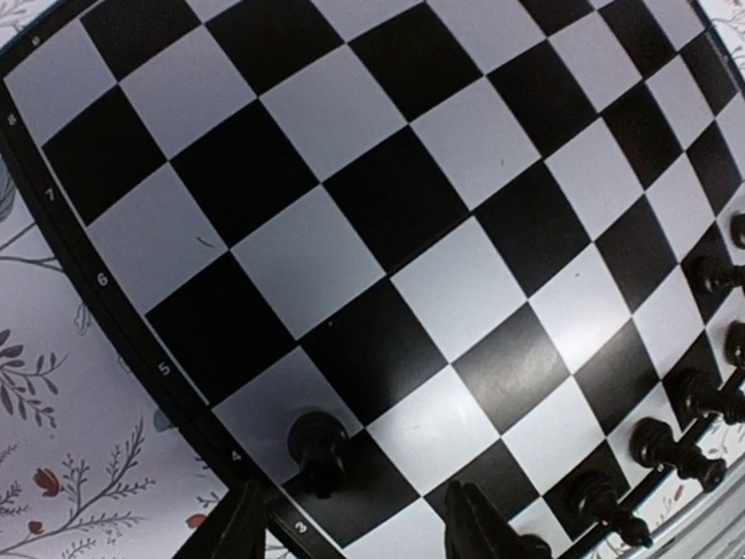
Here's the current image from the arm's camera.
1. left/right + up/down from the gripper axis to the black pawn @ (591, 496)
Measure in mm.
In the gripper frame, pointing the fingers straight at the black pawn @ (591, 496) calls for a shift of 83mm to the right and 41mm down.
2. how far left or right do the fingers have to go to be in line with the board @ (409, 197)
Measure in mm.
The TCP must translate sideways to align with the board @ (409, 197), by 15mm to the right.
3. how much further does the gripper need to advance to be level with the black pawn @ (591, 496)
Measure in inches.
Moving straight along its axis, the tool tip reaches the level of the black pawn @ (591, 496) after 1.0in.
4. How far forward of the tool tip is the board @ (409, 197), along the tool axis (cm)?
In the pointing direction, the distance still to close between the jaws and the board @ (409, 197) is 6.4cm.
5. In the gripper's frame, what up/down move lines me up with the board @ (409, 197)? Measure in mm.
In the tool frame, the vertical correction needed to align with the board @ (409, 197) is 51mm up.
